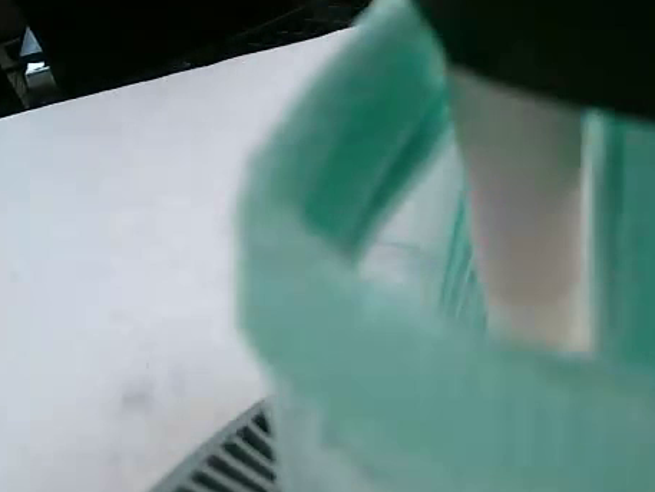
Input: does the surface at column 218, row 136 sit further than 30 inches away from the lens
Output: no
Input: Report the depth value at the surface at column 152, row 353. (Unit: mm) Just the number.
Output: 309
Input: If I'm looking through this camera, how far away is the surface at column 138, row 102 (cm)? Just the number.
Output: 46.3
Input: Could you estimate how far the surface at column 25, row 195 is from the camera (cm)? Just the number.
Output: 40.7
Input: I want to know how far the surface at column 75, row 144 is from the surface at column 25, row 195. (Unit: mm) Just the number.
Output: 50
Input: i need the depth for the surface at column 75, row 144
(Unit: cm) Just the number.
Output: 43.7
